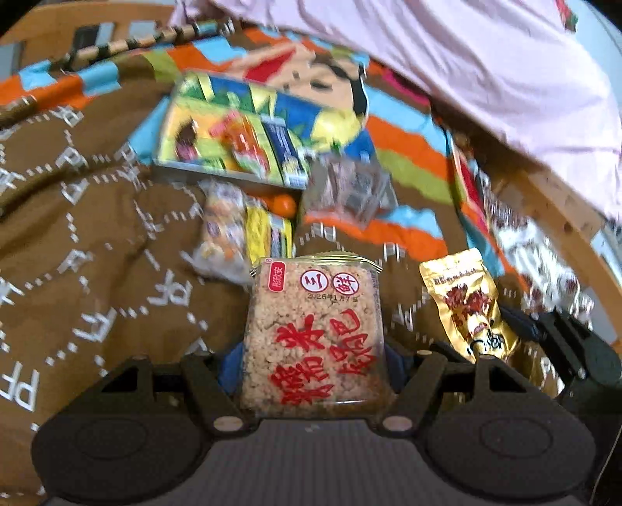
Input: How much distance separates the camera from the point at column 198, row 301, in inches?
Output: 7.3 inches
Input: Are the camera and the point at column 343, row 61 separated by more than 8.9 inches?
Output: Yep
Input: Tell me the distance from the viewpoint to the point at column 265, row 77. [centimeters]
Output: 45.9 centimeters
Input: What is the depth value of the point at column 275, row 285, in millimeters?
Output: 150 millimeters
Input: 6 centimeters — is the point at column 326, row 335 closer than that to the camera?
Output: Nope
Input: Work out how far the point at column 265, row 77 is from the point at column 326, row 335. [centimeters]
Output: 52.7 centimeters
